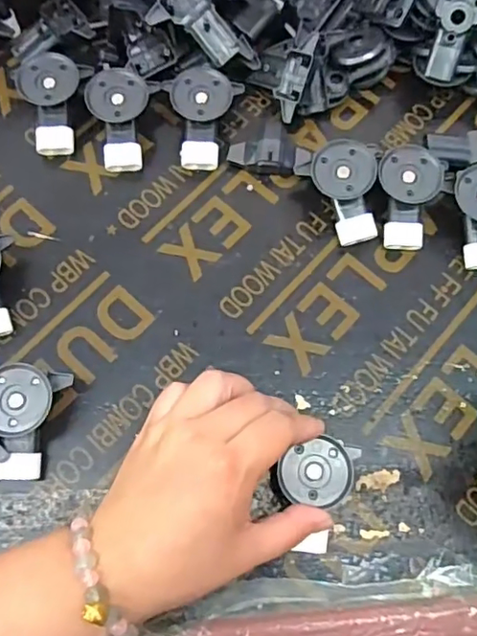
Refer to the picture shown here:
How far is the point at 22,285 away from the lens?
382mm

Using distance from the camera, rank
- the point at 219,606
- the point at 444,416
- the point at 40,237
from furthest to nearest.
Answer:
1. the point at 40,237
2. the point at 444,416
3. the point at 219,606

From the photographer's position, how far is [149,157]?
16.73 inches

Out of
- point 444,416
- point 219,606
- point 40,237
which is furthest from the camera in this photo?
point 40,237

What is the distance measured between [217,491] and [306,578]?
107 millimetres

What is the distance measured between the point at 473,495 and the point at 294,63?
1.057 ft

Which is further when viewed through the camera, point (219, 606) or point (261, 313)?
point (261, 313)

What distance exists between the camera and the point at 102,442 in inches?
13.73

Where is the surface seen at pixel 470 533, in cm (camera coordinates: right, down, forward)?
(14.2, 13.2, 33.4)

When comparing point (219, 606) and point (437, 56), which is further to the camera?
point (437, 56)

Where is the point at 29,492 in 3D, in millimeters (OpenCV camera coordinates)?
(-129, 108, 340)

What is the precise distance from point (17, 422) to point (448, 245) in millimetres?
310

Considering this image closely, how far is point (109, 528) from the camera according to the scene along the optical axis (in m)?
0.273

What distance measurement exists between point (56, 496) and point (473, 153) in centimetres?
36.7

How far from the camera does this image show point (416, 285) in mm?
390

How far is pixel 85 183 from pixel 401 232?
228 millimetres

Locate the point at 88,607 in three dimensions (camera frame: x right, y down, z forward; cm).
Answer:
(-6.8, 13.2, 24.9)

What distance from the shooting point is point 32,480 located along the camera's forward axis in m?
0.339

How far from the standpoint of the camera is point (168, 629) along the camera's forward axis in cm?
31.0

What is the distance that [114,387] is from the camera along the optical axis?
1.186ft

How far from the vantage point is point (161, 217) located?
0.405 m

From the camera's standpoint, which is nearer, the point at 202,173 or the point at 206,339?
the point at 206,339

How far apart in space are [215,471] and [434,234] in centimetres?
24.3
